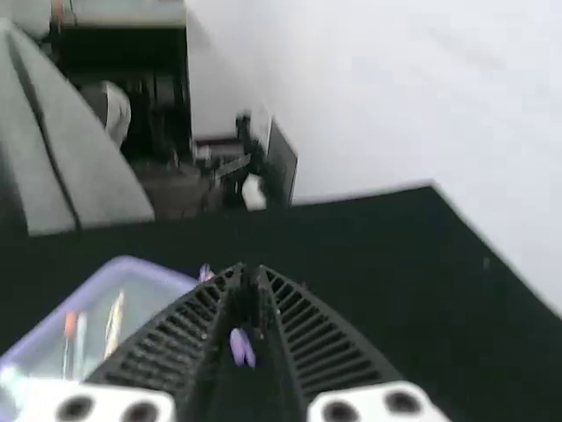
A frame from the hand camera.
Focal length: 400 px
Taking depth into account, what's the distance between the spot at pixel x=519, y=167 and the spot at pixel x=49, y=111?

That's roughly 26.8 in.

Compute the depth of the spot at pixel x=49, y=111 in camera coordinates.

Maybe 23.5 in.

Estimate how far from the lens the spot at pixel x=250, y=173 is.

Its depth is about 64.5 in.

Need depth of the spot at pixel x=459, y=131 from the camera.

Maybe 25.3 in.

